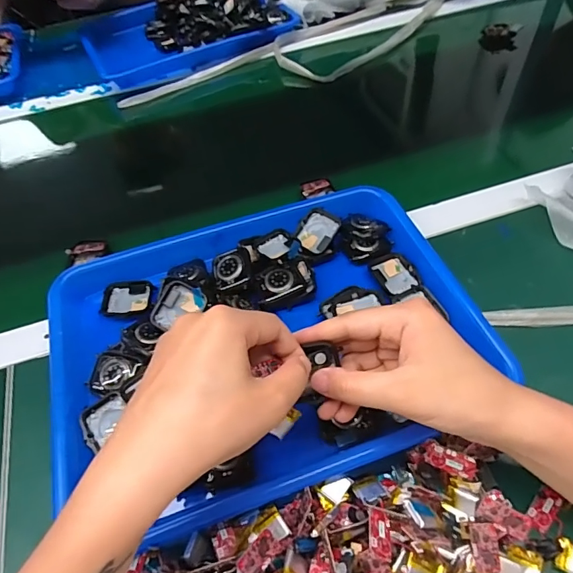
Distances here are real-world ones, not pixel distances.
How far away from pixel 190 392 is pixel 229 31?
0.65 m

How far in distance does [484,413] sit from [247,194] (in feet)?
6.20

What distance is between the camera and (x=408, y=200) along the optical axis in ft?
6.98

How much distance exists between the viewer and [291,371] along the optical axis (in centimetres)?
24.1

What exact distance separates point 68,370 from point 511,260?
0.40 m

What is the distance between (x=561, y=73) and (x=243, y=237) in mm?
1118

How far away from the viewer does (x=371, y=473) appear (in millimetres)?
307

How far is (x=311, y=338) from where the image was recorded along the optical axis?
0.915 ft

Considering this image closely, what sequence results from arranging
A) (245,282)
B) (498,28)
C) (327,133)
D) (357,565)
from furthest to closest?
1. (327,133)
2. (498,28)
3. (245,282)
4. (357,565)

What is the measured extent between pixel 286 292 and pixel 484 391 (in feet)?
0.59

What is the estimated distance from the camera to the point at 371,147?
2.14 meters

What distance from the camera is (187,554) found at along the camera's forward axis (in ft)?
0.91

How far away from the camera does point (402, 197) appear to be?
6.944 ft

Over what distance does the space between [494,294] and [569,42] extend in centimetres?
96.7

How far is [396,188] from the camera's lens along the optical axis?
211.4 cm

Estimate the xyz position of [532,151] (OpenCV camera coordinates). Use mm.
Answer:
(593, -325, 1073)

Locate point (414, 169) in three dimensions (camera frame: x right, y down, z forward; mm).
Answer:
(582, -533, 2026)

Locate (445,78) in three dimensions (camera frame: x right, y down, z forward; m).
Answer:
(0.571, -0.747, 1.601)

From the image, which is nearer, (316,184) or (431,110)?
(316,184)

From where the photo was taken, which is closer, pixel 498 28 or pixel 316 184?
pixel 316 184

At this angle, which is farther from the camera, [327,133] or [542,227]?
[327,133]

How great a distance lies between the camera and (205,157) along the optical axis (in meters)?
1.82

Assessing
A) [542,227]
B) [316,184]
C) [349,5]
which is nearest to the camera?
[542,227]
